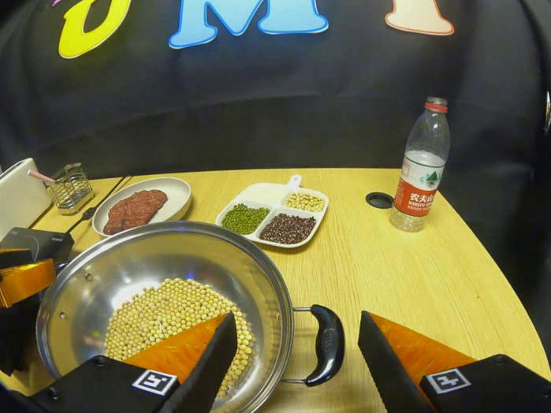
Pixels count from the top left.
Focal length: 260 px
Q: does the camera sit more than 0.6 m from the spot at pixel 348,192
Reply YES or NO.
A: NO
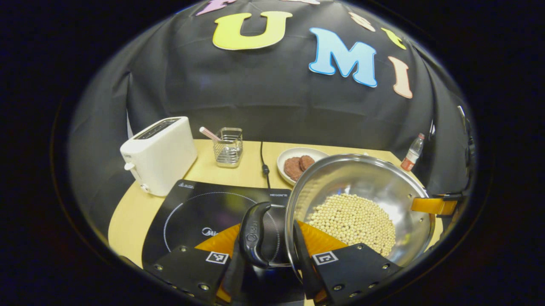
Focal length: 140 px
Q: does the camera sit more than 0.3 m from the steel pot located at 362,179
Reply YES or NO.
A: NO
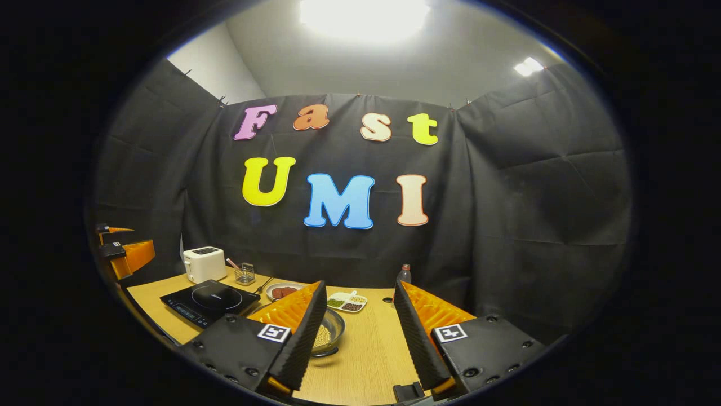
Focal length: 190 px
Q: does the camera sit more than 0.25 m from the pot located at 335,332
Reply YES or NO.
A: YES
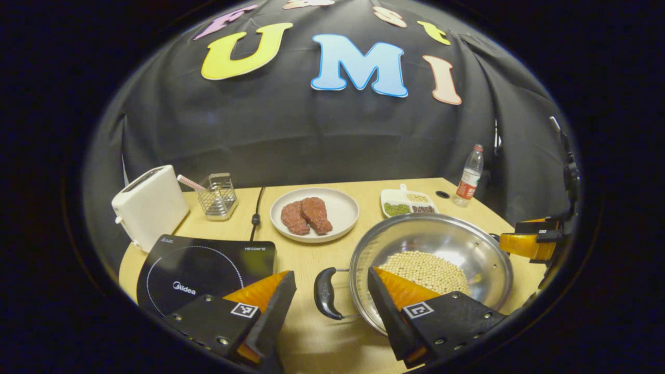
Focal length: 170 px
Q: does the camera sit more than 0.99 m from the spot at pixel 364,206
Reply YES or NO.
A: NO
